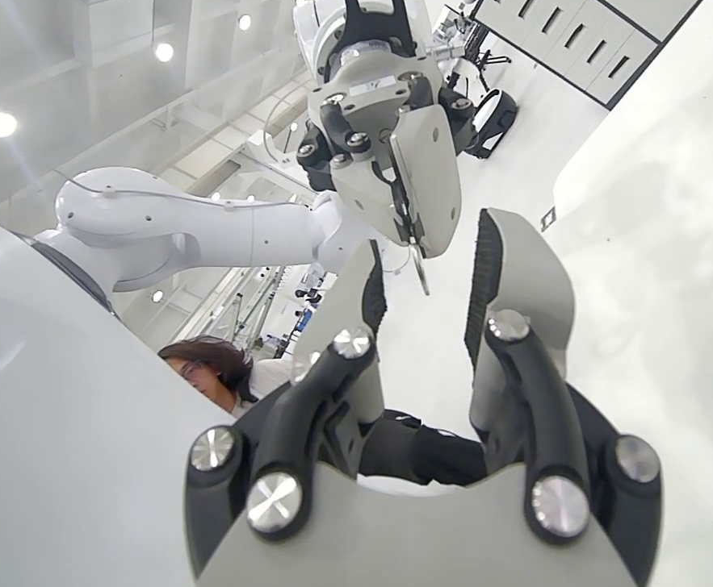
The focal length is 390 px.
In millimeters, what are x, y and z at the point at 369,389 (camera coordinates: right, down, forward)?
(4, 22, 91)

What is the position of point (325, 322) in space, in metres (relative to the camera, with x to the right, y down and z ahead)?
(-0.007, 0.007, 0.103)

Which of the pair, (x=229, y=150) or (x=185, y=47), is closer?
(x=185, y=47)

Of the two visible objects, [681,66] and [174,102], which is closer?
[681,66]

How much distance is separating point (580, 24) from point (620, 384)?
81.76 inches

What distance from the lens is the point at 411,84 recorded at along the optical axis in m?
0.164

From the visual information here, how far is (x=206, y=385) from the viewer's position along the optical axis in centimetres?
128.7

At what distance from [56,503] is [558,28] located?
2.283 metres

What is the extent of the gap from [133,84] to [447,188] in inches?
187.52

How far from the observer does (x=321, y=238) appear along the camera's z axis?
0.496 metres

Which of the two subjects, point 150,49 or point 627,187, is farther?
point 150,49

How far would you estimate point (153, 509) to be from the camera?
1.022 ft

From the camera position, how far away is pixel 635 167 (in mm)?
338

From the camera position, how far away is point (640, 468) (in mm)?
62

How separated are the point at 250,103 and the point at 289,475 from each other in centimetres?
622.9

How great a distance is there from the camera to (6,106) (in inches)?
114.86

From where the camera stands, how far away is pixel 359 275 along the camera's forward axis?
115mm

